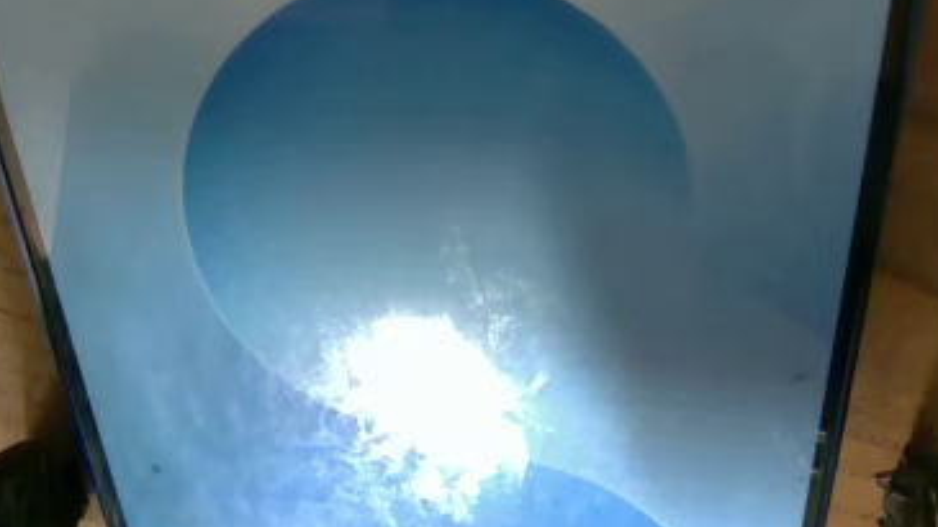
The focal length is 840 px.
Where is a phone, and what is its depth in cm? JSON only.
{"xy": [438, 3], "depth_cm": 6.8}
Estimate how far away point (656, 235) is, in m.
0.076
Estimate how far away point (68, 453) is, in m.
0.094
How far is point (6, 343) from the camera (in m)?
0.087
